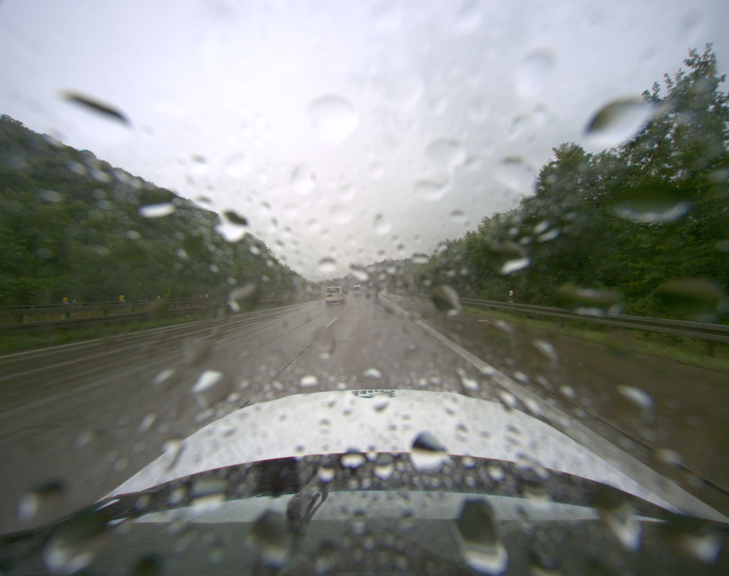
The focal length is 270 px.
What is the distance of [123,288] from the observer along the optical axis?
125 feet

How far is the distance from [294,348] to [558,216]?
1631 centimetres

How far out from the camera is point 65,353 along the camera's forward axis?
364 inches

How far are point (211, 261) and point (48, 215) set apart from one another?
29.3 m

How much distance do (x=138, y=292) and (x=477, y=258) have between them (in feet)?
156

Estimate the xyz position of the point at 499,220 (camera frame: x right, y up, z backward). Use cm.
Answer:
(1089, 542, -2290)

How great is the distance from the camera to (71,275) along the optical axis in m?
34.0

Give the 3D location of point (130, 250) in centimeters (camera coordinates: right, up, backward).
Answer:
(-3681, 549, -4204)

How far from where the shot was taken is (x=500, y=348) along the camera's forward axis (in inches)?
268

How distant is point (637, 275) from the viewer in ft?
37.9

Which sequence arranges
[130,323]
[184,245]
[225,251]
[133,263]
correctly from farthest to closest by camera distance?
1. [225,251]
2. [184,245]
3. [133,263]
4. [130,323]

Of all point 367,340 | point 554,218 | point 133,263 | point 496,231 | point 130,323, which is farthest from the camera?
point 133,263

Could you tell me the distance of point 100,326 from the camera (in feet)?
34.8

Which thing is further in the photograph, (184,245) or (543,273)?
(184,245)

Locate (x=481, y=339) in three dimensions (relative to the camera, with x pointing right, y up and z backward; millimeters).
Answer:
(3243, -1532, -7930)

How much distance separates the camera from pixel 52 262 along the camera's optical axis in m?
32.8

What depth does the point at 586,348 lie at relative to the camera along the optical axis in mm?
6503

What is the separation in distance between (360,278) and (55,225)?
163ft

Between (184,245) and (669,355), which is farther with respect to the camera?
(184,245)

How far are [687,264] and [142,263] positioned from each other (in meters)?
58.4

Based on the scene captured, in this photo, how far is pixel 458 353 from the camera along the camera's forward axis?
644cm

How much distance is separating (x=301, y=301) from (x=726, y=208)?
38428 mm

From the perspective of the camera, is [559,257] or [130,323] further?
[559,257]
